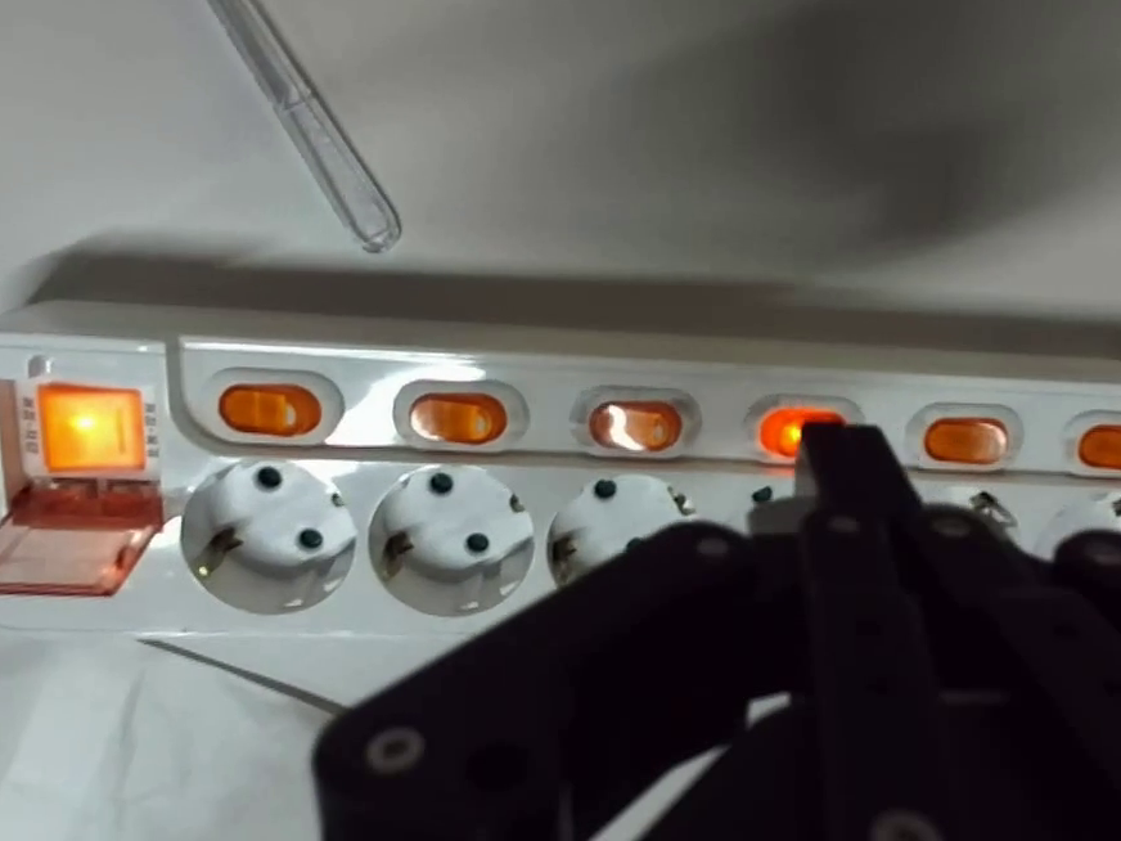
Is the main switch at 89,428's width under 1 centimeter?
No
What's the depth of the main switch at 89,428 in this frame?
Approximately 21.2 centimeters
